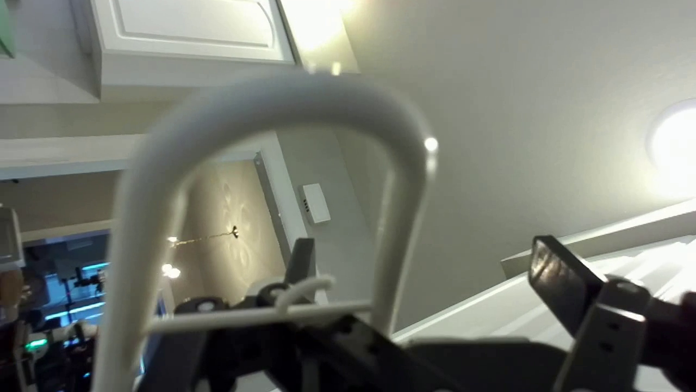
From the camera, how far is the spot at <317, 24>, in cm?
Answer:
The camera is 201.3 cm from the spot at <317, 24>.
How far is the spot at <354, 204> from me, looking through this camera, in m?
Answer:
Somewhere near 2.211 m.
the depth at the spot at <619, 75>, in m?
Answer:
It's roughly 1.118 m from the lens.
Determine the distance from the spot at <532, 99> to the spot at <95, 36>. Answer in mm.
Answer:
My estimate is 1551 mm.
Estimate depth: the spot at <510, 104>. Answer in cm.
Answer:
Its depth is about 140.7 cm.
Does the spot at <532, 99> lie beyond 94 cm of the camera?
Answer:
yes
